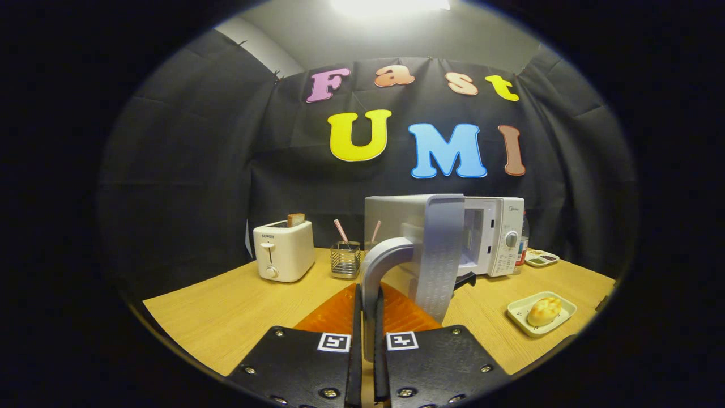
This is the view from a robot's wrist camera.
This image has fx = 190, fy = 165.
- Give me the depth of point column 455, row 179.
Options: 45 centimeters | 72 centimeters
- 72 centimeters
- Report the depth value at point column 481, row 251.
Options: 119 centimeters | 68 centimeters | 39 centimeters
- 39 centimeters
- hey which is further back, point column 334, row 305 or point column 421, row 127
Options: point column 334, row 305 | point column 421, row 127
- point column 421, row 127
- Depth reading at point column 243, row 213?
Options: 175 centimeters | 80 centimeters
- 80 centimeters
